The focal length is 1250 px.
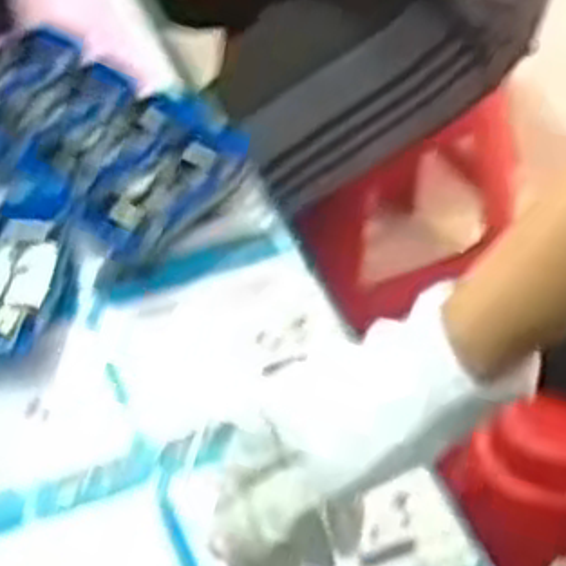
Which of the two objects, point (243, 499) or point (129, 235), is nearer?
point (243, 499)

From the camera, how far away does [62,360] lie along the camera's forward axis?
2.485 ft

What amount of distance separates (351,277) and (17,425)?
120.6cm

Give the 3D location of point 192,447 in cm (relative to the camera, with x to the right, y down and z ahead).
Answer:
(-5.2, 9.3, 71.6)

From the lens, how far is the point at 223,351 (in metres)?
0.761

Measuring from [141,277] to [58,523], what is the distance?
179 mm

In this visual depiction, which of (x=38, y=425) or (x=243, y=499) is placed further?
(x=38, y=425)

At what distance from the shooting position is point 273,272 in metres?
0.805

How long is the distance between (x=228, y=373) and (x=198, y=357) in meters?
0.022

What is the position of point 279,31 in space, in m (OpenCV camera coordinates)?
(-0.004, -0.250, 1.230)

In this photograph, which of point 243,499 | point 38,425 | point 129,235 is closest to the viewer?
point 243,499

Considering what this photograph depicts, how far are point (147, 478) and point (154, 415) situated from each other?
0.052 m

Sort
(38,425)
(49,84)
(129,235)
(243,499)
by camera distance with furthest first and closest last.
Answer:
(49,84), (129,235), (38,425), (243,499)

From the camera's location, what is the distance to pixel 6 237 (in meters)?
0.788

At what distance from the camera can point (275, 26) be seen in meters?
1.227

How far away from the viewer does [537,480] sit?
0.981 metres

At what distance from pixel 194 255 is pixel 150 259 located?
0.093ft

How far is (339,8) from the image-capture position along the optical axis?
49.09 inches

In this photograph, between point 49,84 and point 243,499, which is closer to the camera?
point 243,499

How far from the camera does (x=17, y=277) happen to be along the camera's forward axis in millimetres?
777

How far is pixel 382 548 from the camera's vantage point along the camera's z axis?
66.4cm

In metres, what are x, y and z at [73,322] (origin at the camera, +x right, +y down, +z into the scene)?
(-0.131, 0.025, 0.773)

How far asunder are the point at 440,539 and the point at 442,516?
1.4cm
